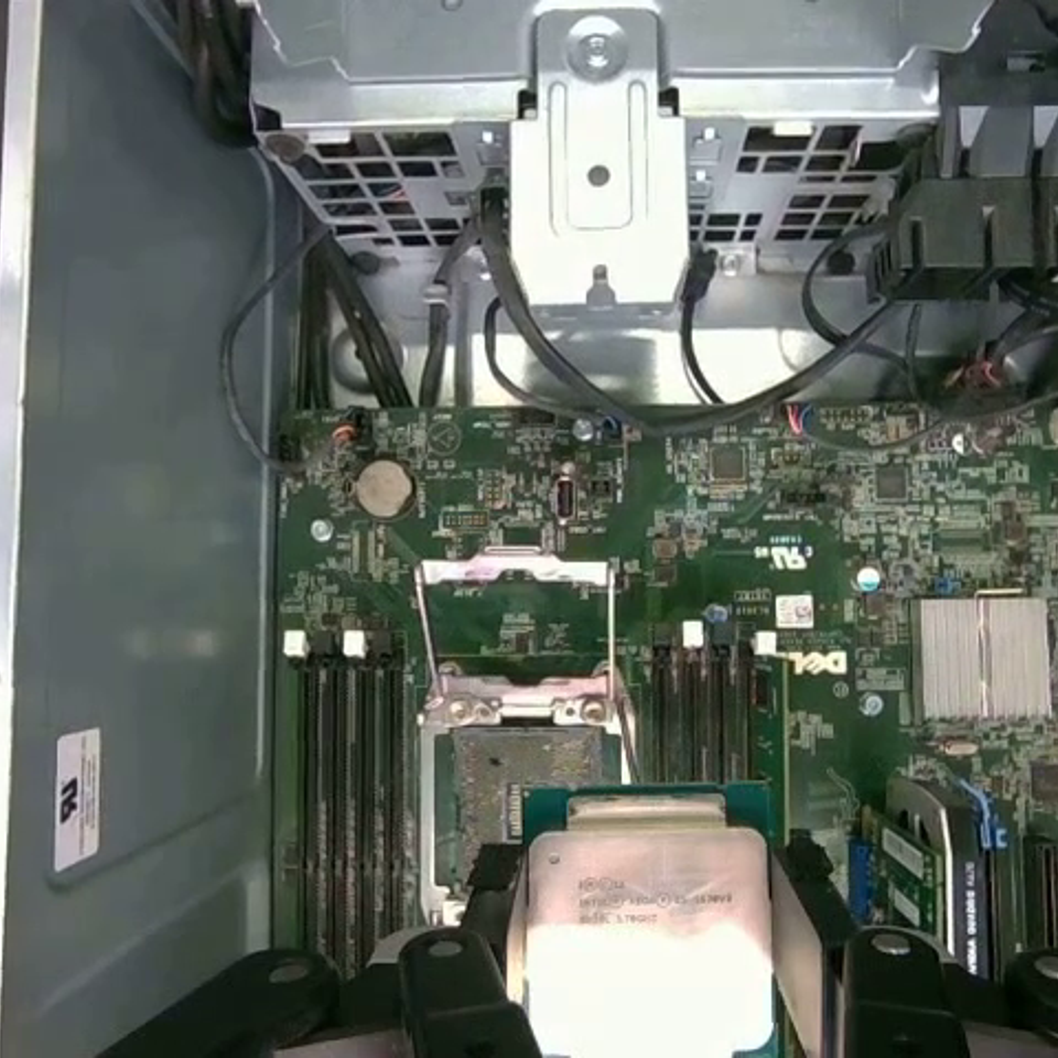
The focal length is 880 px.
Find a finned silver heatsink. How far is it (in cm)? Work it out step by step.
Pixel: (984, 649)
Edge pixels: (918, 657), (1050, 657)
Span in pixels = 1050 − 918 = 132 px
True span ≈ 4.6 cm
Depth = focal length × true span ÷ span in pixels = 880 × 4.6 ÷ 132 = 30.7 cm
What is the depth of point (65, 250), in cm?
18.4
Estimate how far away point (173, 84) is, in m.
0.244
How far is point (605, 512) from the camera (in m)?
0.313
